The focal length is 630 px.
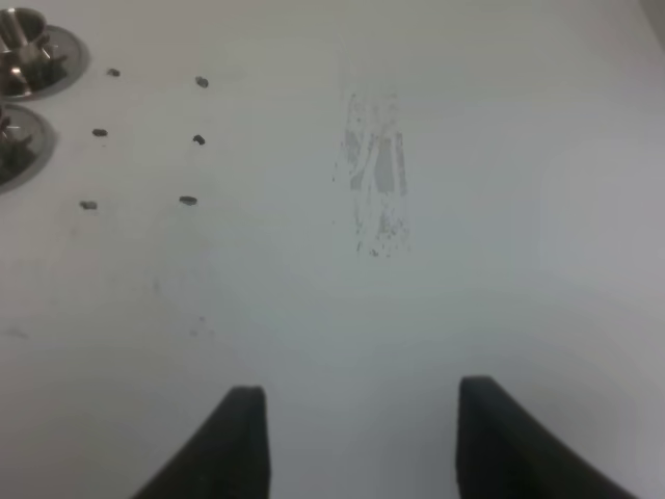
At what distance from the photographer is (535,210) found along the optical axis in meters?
0.463

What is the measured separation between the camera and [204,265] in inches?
16.84

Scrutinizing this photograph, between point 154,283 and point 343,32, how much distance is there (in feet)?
0.992

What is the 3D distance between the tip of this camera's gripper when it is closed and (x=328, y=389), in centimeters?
26.2

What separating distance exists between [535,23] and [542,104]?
0.113m

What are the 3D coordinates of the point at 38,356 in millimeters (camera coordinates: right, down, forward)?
(-179, 64, 386)

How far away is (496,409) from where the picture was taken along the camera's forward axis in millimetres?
101

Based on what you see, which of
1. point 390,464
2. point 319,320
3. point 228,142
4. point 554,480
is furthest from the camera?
point 228,142

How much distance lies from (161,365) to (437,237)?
20.3 cm

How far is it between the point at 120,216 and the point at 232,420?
379 millimetres

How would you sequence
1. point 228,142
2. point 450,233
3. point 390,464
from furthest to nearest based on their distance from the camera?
1. point 228,142
2. point 450,233
3. point 390,464

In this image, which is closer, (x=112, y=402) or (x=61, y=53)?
(x=112, y=402)

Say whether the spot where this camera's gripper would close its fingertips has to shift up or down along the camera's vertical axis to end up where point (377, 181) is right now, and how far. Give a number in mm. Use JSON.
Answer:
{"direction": "up", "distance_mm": 82}

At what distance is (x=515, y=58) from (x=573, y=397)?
31.8 cm

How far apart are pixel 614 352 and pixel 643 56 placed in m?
0.311

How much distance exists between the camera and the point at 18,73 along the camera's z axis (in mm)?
514

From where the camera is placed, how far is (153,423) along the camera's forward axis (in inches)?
14.29

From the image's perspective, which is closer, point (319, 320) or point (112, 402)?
point (112, 402)

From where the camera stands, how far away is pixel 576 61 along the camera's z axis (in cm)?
56.4

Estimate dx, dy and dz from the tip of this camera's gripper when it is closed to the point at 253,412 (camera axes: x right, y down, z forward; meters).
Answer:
(-0.016, -0.003, -0.015)

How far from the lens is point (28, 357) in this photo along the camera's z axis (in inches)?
15.18

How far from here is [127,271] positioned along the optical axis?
42.4 centimetres

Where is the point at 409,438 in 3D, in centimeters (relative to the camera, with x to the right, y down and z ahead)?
(4.3, 10.7, 36.1)

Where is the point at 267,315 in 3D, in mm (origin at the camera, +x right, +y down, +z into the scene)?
(-43, 42, 406)

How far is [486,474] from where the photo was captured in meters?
0.099

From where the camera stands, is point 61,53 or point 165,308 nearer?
point 165,308

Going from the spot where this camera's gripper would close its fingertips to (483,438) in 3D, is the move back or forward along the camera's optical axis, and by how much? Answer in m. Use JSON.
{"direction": "back", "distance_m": 0.021}
